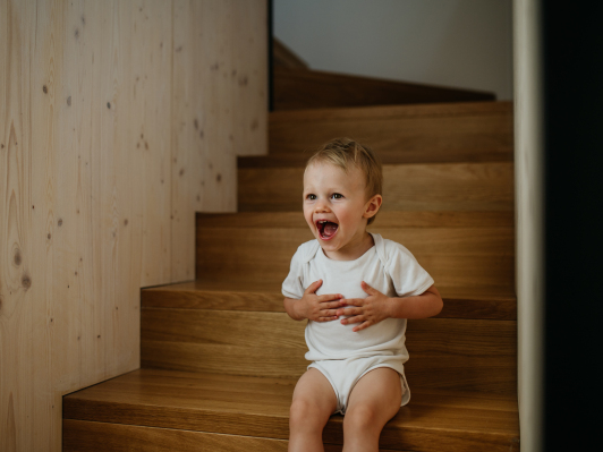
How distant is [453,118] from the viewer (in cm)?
227

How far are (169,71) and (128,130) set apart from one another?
0.31 meters

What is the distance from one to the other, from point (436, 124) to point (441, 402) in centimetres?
139

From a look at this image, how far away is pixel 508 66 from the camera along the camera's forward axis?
3.33 meters

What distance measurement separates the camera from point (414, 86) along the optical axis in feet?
10.4

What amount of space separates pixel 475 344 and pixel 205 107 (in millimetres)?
1207

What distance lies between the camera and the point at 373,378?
1077 millimetres

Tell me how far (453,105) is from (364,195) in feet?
4.27

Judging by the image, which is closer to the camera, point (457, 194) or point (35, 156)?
point (35, 156)

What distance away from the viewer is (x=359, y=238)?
47.1 inches

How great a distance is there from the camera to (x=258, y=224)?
1.79 meters

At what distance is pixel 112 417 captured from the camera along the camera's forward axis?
1.20 meters

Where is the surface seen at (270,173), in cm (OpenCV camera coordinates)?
(-12, -20, 209)

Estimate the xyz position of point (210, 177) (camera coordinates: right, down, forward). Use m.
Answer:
(-0.33, -0.17, 1.96)

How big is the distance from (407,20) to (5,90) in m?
2.88

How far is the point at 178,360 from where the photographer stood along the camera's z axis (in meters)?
1.47

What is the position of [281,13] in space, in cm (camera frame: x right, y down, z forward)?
(-13, -137, 354)

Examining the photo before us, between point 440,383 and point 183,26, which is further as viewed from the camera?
point 183,26

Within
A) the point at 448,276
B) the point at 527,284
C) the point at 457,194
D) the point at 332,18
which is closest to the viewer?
the point at 527,284

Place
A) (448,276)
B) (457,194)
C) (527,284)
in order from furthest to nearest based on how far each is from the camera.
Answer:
(457,194)
(448,276)
(527,284)

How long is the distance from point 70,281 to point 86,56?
0.54 metres

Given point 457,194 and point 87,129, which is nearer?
point 87,129

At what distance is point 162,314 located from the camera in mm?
1493
